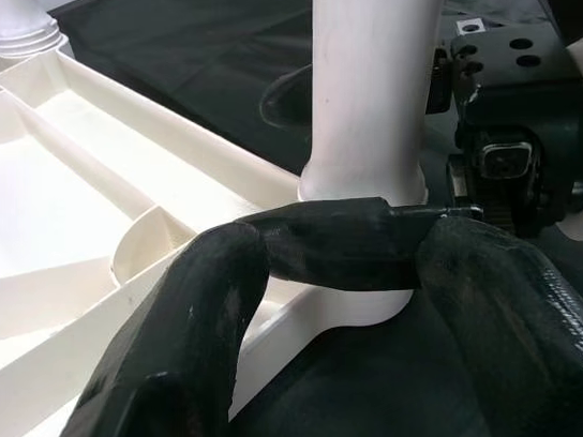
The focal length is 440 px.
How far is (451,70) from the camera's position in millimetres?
134

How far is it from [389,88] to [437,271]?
0.055m

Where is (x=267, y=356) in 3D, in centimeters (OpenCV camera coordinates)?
(-0.8, 4.5, 14.3)

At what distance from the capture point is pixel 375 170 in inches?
5.20

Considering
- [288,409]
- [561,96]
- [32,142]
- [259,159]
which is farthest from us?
[32,142]

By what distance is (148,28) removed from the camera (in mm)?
419

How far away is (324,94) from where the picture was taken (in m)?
0.126

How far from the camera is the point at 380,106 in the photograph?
0.121 meters

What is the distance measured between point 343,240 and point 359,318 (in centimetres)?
6.1

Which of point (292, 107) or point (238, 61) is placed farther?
point (238, 61)

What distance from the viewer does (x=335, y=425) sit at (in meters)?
0.137

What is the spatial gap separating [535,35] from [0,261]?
24.2 centimetres

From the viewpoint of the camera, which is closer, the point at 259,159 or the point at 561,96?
the point at 561,96

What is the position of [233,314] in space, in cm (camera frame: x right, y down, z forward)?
(-1.0, 1.6, 7.5)

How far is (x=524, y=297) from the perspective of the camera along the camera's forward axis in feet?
0.206

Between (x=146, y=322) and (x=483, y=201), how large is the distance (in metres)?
0.101

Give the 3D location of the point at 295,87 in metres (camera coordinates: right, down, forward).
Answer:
(0.002, -0.047, 0.156)

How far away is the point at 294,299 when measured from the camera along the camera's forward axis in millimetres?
143

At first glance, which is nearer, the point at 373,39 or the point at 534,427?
the point at 534,427

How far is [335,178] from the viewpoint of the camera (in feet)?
0.450

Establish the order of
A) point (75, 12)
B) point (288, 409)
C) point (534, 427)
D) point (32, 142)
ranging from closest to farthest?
point (534, 427) < point (288, 409) < point (32, 142) < point (75, 12)

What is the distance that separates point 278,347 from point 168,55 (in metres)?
0.300
